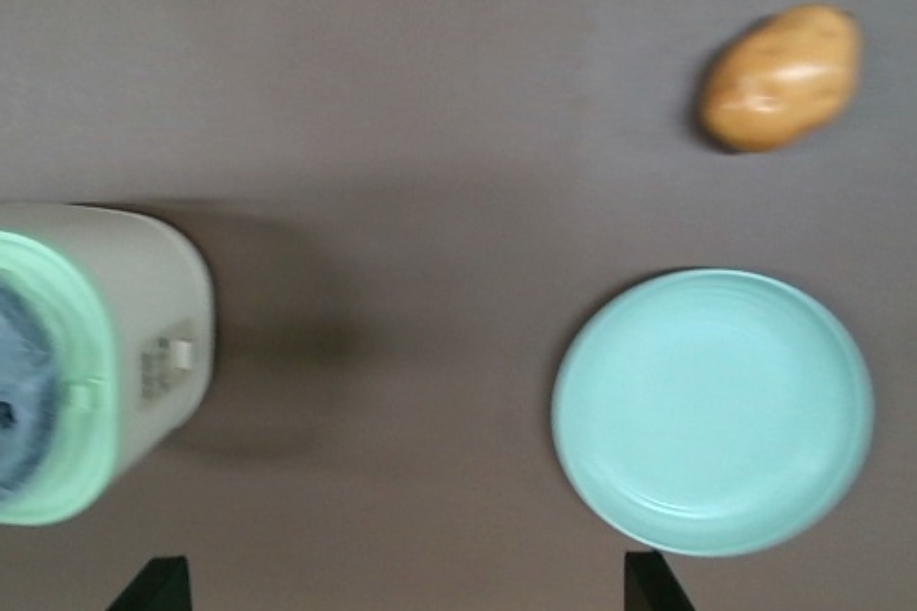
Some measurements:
Tell me how far into the scene the green plate sits, measured from the camera. In mm, please. Digits only.
=> 491
teleop here, will the green plate fit between the pads at 400 mm open?
=> Yes.
